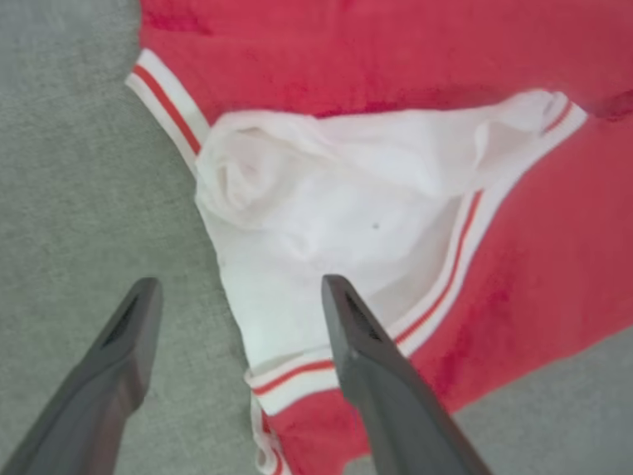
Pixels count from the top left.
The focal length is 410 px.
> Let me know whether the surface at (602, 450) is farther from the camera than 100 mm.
yes
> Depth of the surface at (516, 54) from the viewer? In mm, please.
It's about 205 mm away.
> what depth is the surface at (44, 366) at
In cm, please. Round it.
Maybe 16 cm.
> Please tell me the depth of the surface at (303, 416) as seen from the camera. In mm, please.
Maybe 183 mm.
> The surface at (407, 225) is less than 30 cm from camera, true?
yes
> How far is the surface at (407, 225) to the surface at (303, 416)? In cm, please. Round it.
The distance is about 10 cm.
